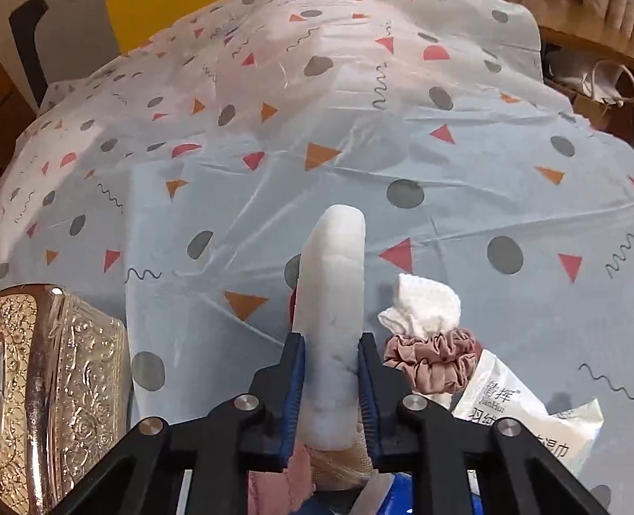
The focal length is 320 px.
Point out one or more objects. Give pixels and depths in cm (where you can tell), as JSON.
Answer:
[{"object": "long white soft roll", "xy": [334, 310]}, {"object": "wet-wipe pack", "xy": [516, 413]}, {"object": "mauve scrunchie", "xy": [434, 356], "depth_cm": 15.3}, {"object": "white cloth", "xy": [421, 305], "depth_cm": 16.8}, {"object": "patterned tablecloth", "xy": [336, 131], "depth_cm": 26.2}]

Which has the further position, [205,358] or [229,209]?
[229,209]

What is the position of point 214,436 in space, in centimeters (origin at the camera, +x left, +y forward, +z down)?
(2.5, 6.5, 4.4)

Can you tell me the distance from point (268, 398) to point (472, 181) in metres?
0.243

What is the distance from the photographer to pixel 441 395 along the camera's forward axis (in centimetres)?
15.2

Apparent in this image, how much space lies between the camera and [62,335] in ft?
0.476

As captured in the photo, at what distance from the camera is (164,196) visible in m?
0.294

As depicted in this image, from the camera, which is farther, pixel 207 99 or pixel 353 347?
pixel 207 99

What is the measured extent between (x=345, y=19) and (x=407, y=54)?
4.35 inches

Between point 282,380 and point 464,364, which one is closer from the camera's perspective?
point 282,380

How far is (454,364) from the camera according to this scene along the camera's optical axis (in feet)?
0.491

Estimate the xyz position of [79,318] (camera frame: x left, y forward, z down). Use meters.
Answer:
(0.159, 0.164, 0.040)

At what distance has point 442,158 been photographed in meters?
0.259

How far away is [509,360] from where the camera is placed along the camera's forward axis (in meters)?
0.174

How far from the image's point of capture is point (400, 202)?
245 millimetres

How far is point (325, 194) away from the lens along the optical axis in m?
0.257

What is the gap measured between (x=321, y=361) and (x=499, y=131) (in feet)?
0.968

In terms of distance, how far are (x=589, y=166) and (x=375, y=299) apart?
0.276 meters
